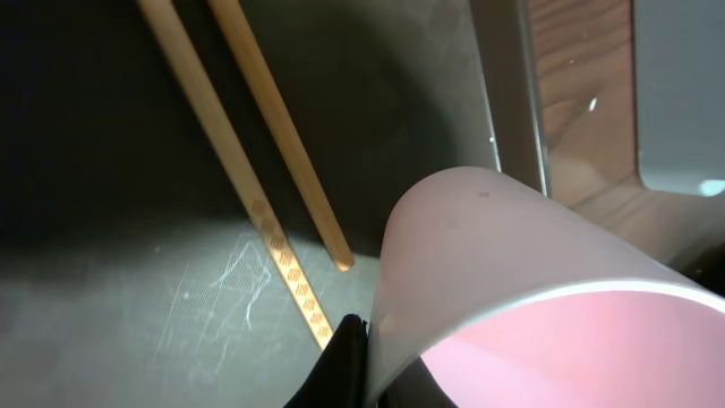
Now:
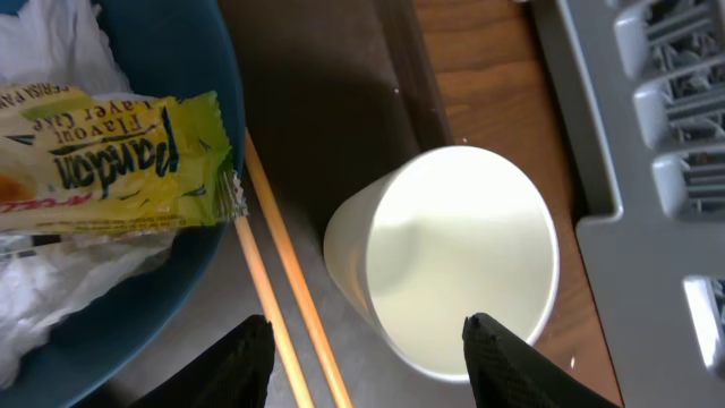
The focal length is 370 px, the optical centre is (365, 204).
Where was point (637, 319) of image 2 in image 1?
[702, 24]
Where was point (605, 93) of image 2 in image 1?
out of view
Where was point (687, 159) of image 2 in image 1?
out of view
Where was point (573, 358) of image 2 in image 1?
[596, 100]
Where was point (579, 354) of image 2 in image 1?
[603, 95]
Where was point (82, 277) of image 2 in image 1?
out of view
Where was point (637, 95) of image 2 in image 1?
out of view
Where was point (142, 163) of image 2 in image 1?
out of view
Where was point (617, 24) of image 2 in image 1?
out of view
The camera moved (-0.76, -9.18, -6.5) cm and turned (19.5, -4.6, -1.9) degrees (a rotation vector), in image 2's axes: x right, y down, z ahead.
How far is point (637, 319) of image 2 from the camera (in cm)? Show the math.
In image 1: (702, 24)
Lens distortion: small
Without the rotation = (702, 24) rotated by (-19.5, 4.6, 1.9) degrees = (727, 166)
Parallax in y = 166 - 319 = -153 px
Pixels from centre = 166 - 204 = -38 px
Depth = (focal length * move down - pixels from centre * move ahead) / parallax = (370 * (-9.18) - (-38) * (-6.5)) / (-153) = (-3396.6 - 247) / (-153) = -3643.6 / (-153) = 23.8 cm
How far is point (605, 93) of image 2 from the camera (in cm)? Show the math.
In image 1: out of view, so can't triangulate
Depth by eye ~ 20.9 cm
